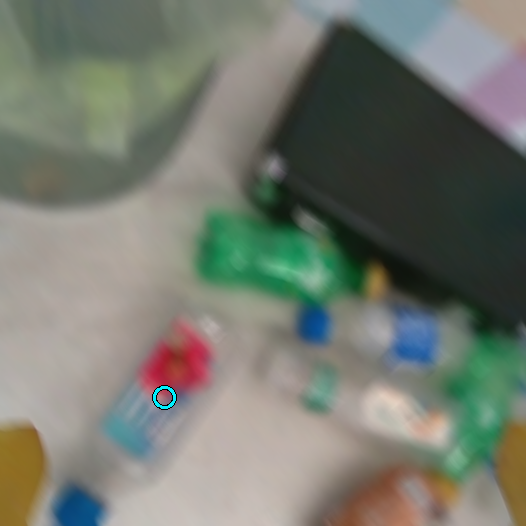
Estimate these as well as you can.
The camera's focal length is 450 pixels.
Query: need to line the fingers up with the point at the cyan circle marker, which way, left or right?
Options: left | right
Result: left
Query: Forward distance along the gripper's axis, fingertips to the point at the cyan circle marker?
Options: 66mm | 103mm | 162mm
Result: 162mm
